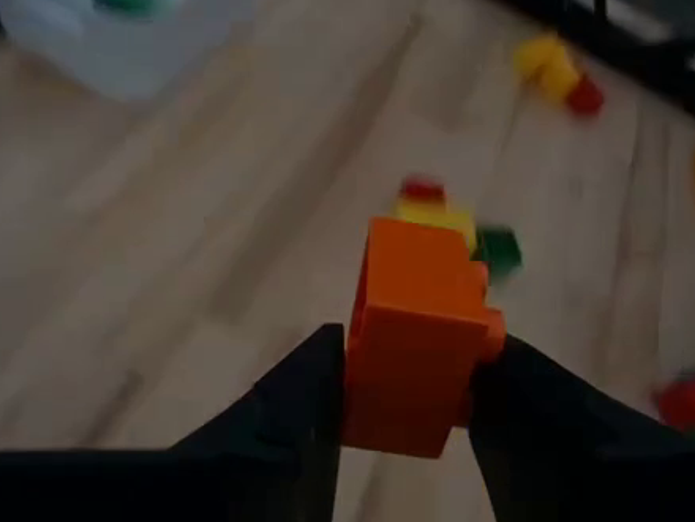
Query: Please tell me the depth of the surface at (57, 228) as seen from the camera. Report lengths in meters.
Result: 0.318 meters
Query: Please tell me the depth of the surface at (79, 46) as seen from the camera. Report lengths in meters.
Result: 0.344 meters
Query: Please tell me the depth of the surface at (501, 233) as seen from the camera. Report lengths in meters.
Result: 0.395 meters
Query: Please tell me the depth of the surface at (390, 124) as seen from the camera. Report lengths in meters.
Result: 0.456 meters
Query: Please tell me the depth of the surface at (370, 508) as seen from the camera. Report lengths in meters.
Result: 0.289 meters
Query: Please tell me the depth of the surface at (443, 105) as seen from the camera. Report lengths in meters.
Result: 0.491 meters
